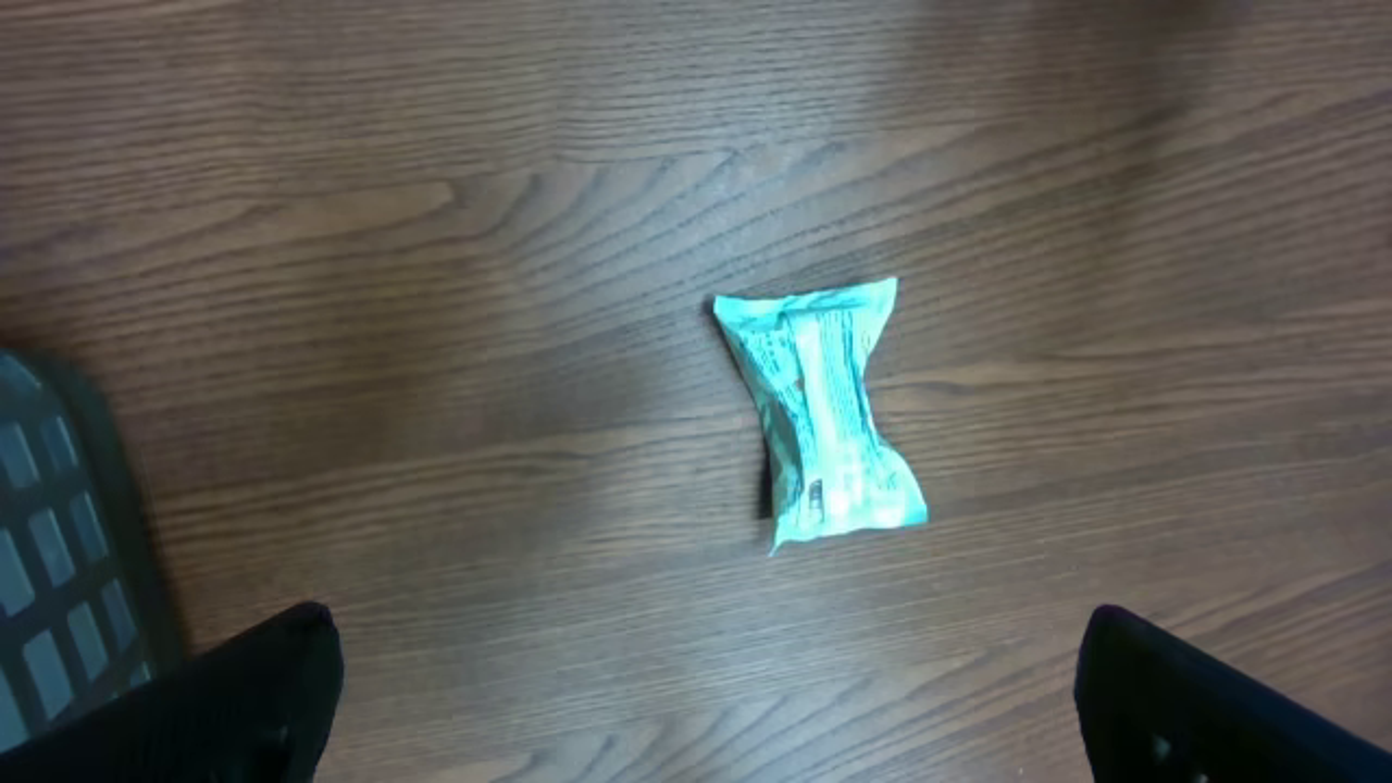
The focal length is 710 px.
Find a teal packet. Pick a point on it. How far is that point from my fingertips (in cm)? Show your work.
Where the fingertips would meet: pixel (691, 644), depth ≈ 9.5 cm
Teal packet: pixel (805, 336), depth ≈ 33.7 cm
Forward = object depth - fingertip depth = 33.7 - 9.5 = 24.2 cm
Right of the fingertips ≈ 5.2 cm
Down from the fingertips ≈ -6.1 cm
Distance = √(forward² + right² + down²) = √(24.2² + 5.2² + (-6.1)²) = 25.5 cm
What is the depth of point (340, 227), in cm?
31.5
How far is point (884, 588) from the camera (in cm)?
38.2
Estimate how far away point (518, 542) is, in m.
0.349
